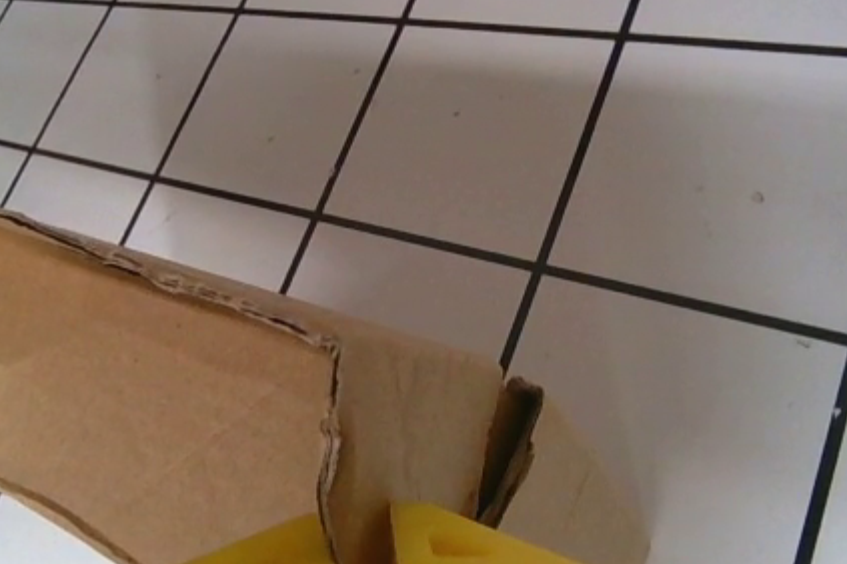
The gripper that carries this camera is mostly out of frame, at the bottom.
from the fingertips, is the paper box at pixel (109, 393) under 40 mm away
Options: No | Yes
No
